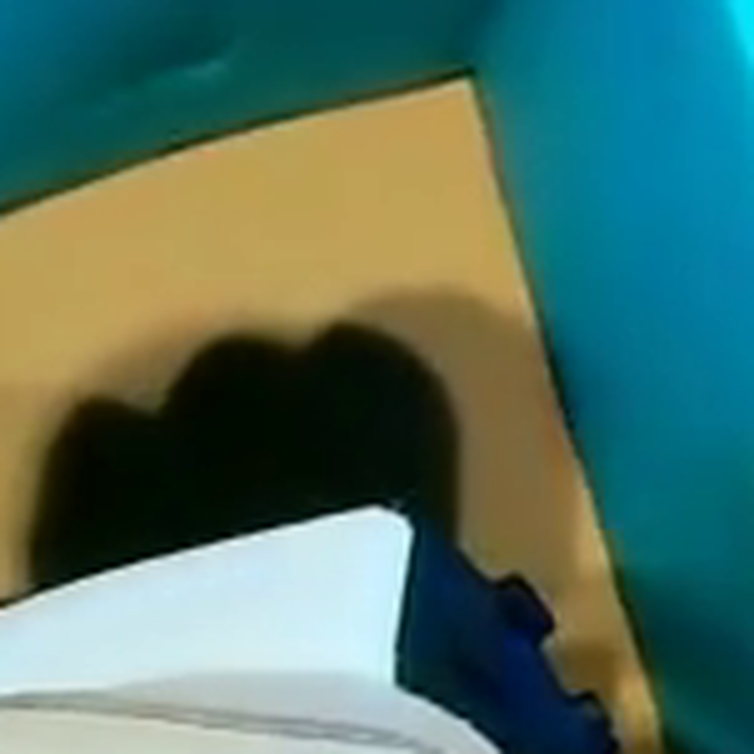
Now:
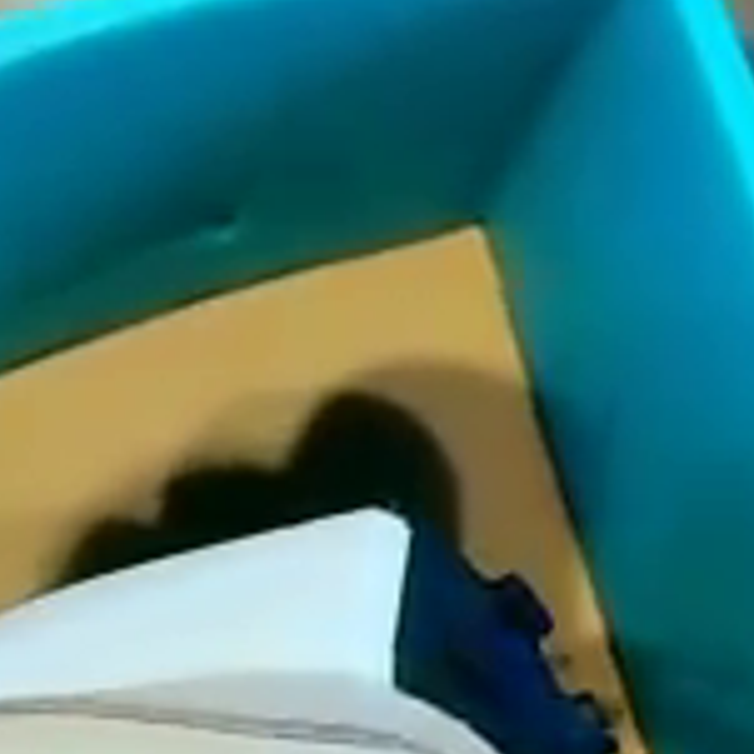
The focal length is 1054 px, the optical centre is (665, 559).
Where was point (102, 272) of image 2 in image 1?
[90, 105]
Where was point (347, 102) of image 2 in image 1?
out of view
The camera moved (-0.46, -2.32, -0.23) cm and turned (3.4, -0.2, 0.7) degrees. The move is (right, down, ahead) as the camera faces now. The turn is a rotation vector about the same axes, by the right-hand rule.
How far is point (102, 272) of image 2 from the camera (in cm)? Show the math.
Same point in image 1: (90, 105)
Lens distortion: too large to triangulate
Depth ≈ 19.1 cm
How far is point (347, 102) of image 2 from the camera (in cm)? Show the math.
Same point in image 1: out of view, so can't triangulate
Depth ≈ 16.1 cm
